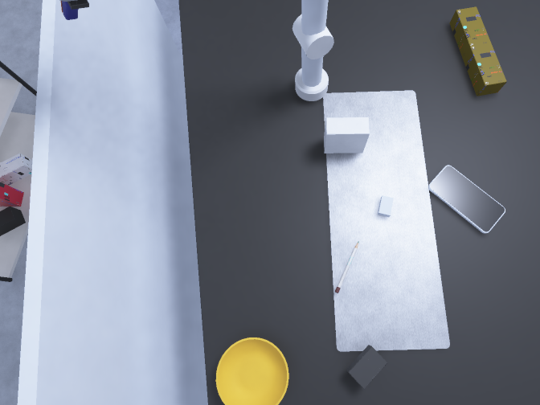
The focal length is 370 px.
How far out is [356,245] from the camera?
0.692m

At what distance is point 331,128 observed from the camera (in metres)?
0.680

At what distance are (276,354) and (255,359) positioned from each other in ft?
0.140

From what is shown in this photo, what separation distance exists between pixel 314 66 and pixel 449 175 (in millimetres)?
341

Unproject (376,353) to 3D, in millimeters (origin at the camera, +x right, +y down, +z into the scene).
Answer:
(179, 254, 608)

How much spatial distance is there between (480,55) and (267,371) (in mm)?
760

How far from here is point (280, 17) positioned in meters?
0.871

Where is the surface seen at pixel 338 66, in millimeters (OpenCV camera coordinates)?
(155, -305, 819)

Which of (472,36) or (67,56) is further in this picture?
(472,36)

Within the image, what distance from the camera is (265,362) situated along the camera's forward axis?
0.652m

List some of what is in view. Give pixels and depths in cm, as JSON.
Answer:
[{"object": "block", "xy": [385, 206], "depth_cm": 70.0}, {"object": "phone", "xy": [467, 199], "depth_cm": 69.5}, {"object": "box", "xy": [477, 51], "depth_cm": 75.4}]

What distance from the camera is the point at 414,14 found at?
84.4cm

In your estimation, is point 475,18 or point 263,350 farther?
point 475,18

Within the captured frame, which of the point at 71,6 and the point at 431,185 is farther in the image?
the point at 431,185

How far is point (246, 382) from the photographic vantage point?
2.118 feet

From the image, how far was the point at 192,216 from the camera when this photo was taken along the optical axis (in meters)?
1.174

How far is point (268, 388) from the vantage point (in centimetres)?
63.8

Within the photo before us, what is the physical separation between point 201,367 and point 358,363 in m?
0.565
